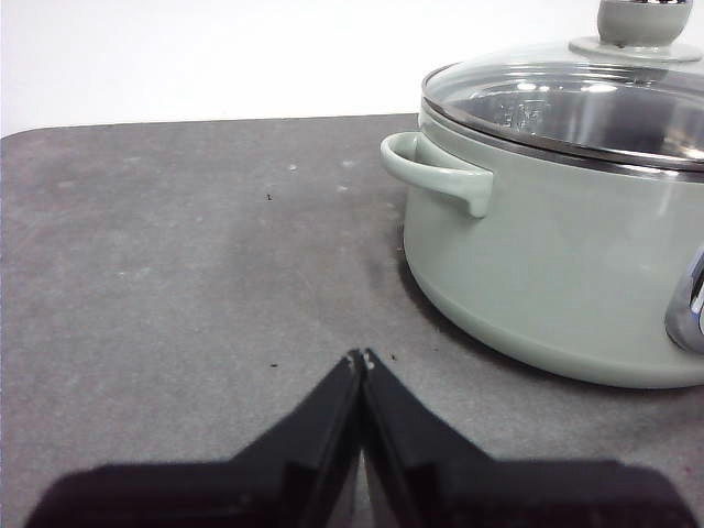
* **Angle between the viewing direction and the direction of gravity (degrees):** 58
